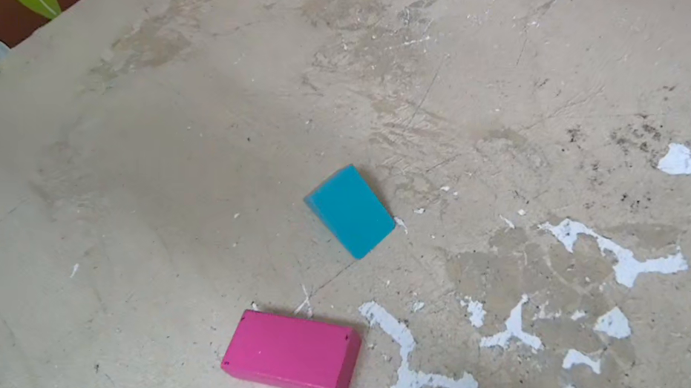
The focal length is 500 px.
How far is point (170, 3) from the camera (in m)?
0.47
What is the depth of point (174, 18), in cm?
45.1
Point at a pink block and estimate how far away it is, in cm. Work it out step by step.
Position in the image: (300, 354)
Edges: (231, 338), (354, 366)
Apparent span = √((354 − 231)² + (366 − 338)²) = 126 px
True span ≈ 6.3 cm
Depth = focal length × true span / apparent span = 500 × 6.3 / 126 = 25.0 cm
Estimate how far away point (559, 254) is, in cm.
25.4
